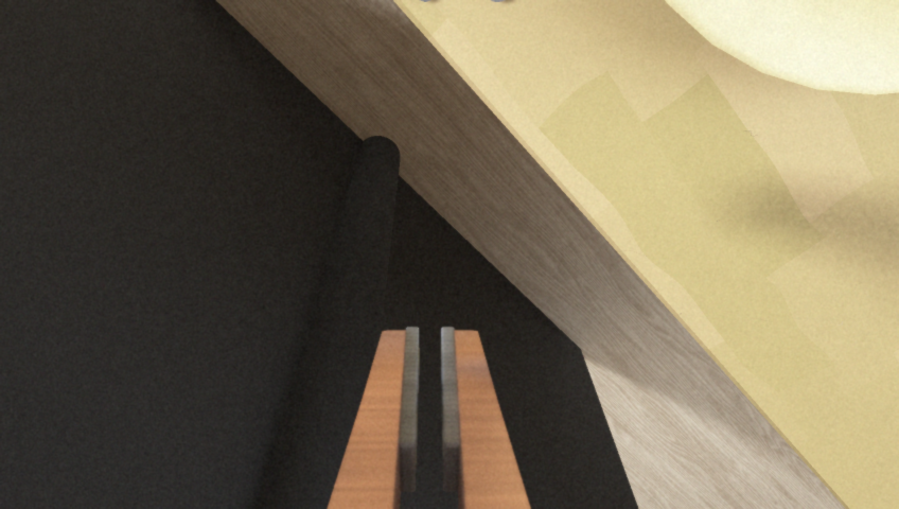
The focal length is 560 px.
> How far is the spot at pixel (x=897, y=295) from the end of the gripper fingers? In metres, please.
0.250 metres.
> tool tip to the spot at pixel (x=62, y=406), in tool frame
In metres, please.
Left 0.242 metres, down 0.199 metres and forward 0.190 metres.
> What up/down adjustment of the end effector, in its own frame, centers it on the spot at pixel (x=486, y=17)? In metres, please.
Up 0.042 metres.
